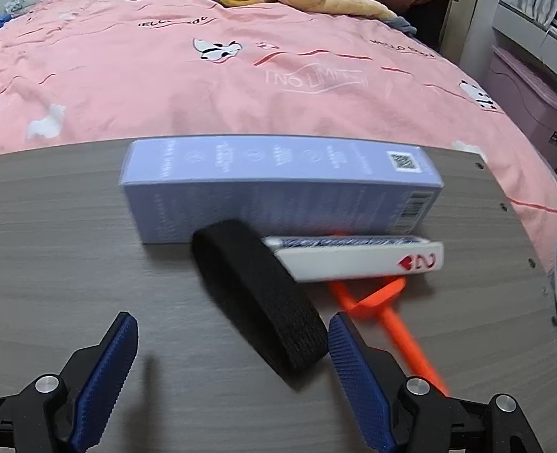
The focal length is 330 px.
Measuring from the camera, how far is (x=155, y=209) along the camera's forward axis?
0.137 metres

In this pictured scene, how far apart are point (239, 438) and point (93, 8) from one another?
3.917ft

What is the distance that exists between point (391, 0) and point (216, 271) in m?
1.566

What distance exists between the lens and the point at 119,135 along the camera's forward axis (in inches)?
12.11

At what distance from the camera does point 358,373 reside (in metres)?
0.087

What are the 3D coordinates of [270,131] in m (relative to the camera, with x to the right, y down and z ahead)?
(-0.007, -0.106, 0.358)

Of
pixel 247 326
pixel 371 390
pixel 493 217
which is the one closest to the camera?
pixel 371 390

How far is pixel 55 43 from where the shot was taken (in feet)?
1.758

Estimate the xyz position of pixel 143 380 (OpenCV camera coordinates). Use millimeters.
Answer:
(-54, 63, 116)

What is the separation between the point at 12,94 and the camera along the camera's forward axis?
0.381 m

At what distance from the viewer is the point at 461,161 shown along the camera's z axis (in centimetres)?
24.2

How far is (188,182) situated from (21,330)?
0.361ft

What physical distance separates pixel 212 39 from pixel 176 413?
1.896 ft

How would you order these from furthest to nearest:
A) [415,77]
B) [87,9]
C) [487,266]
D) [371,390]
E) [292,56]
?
[87,9]
[415,77]
[292,56]
[487,266]
[371,390]

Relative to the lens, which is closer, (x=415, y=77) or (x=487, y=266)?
(x=487, y=266)

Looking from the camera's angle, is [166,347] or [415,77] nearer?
[166,347]

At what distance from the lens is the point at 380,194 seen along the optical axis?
148 mm

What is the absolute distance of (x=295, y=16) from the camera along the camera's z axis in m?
0.699

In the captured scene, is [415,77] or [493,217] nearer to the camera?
[493,217]

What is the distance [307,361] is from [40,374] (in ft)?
0.382

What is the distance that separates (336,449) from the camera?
0.356 feet

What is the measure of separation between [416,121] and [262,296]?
0.373 meters

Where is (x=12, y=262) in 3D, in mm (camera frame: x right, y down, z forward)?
(-146, 18, 137)
